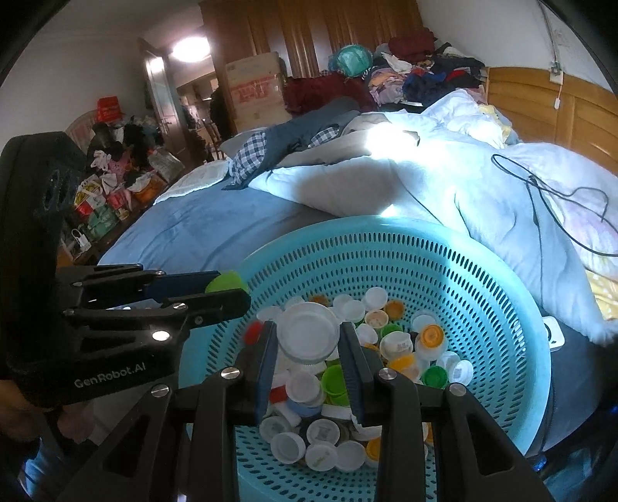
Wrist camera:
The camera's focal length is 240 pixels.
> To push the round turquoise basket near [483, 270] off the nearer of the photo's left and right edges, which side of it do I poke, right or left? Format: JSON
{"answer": "left"}
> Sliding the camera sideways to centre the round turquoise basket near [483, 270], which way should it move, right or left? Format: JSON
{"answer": "right"}
